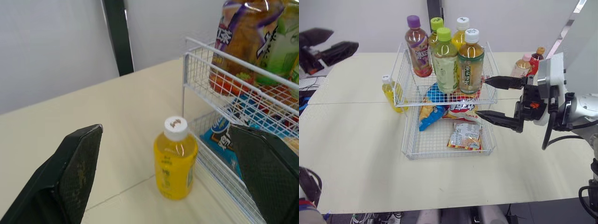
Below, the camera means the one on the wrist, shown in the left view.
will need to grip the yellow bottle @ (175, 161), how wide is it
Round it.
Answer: Somewhere near 6 cm.
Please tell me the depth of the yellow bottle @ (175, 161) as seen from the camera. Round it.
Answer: About 24 cm.
